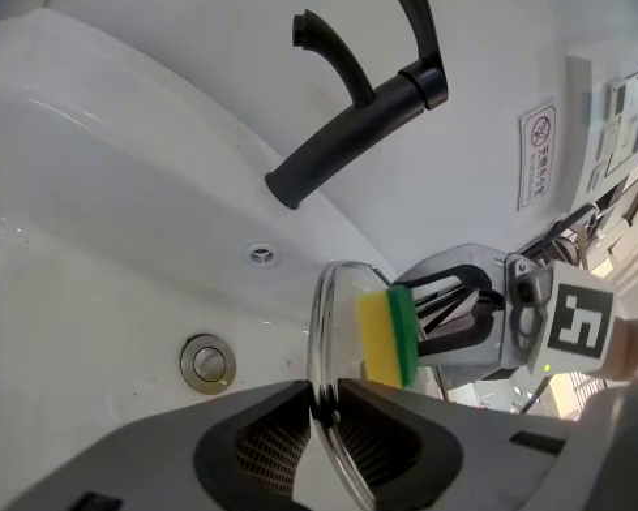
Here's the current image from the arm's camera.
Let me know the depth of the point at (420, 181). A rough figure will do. 31 centimetres
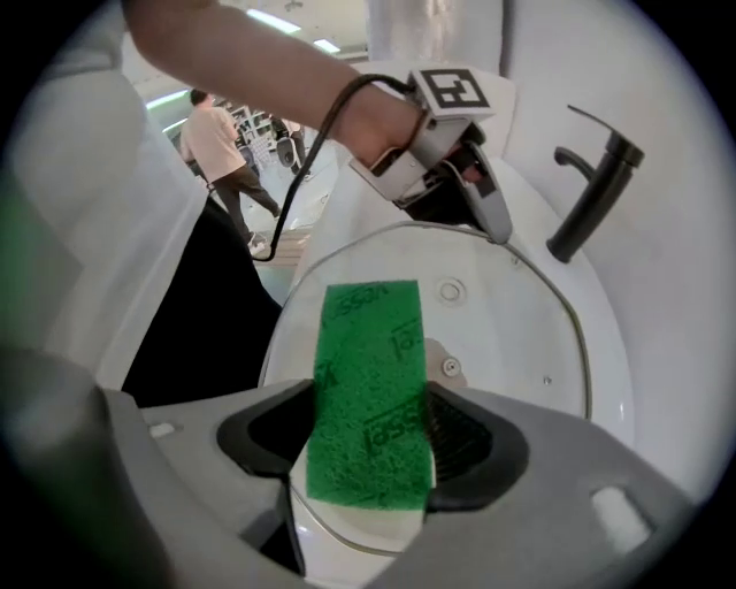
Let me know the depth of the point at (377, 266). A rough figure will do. 33 centimetres
